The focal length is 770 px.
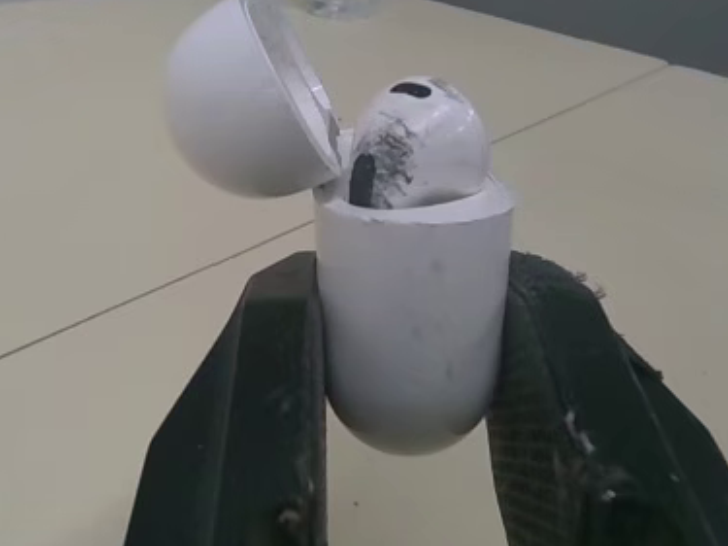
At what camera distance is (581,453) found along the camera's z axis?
0.064 m

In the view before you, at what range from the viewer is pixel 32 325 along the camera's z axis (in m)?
0.251

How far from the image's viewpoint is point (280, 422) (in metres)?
0.064

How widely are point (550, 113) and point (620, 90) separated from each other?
116mm

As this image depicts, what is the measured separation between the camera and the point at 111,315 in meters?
0.260

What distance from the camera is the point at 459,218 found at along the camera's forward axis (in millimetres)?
72

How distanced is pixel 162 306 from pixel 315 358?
209 millimetres

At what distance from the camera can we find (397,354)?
7.6cm

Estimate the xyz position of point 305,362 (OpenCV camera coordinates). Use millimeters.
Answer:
(-5, 8, 68)

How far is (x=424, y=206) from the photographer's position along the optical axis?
0.074 metres

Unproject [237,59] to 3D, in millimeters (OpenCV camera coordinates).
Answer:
(-12, -20, 70)

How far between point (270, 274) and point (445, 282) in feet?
0.063

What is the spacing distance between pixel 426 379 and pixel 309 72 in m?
0.033

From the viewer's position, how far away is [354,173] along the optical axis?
7.5 centimetres
